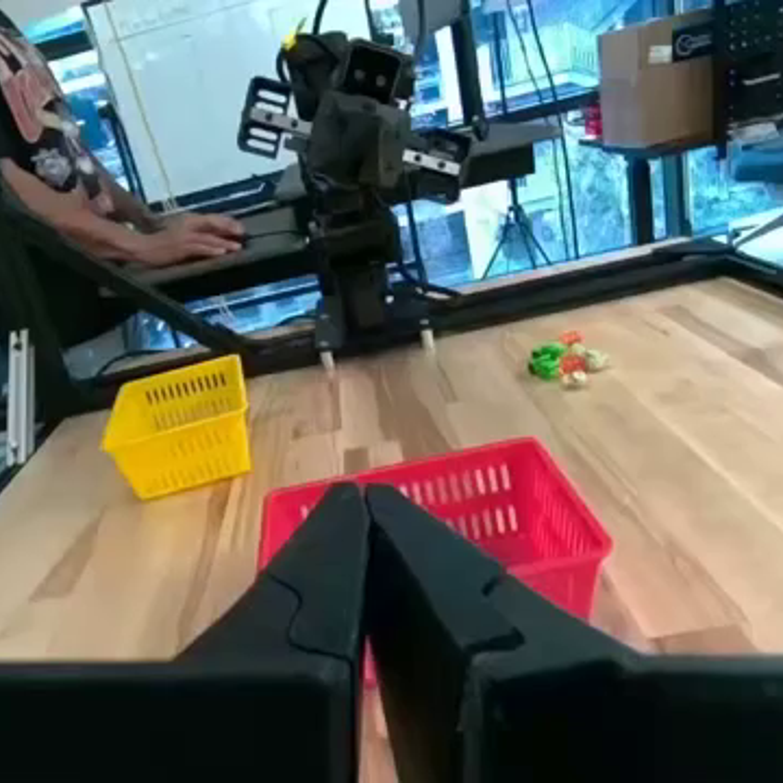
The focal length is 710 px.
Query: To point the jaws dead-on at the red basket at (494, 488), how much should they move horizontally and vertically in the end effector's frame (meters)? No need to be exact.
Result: right 0.09, then down 0.13
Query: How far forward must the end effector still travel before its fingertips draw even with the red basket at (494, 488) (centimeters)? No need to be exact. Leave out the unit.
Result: 25
